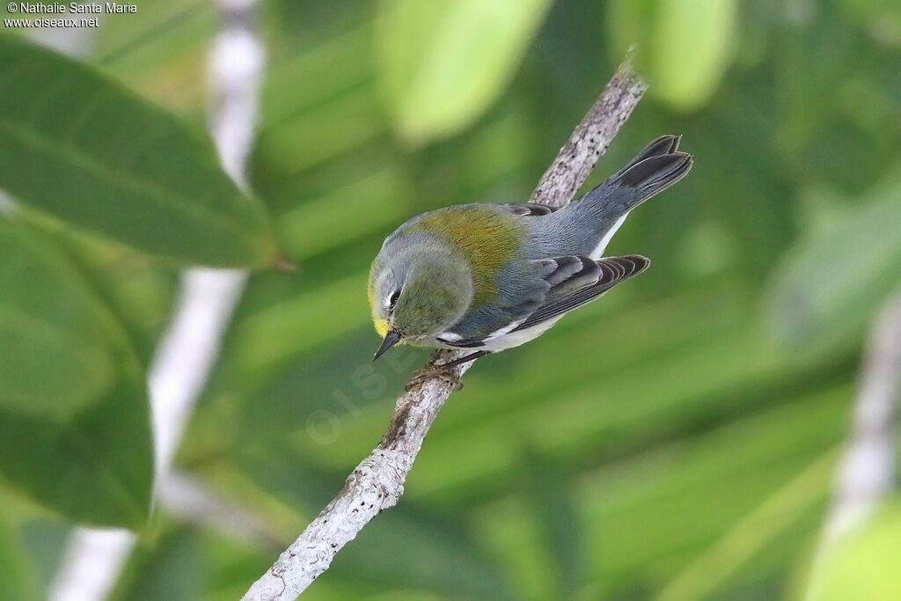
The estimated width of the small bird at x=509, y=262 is 0.039 m.
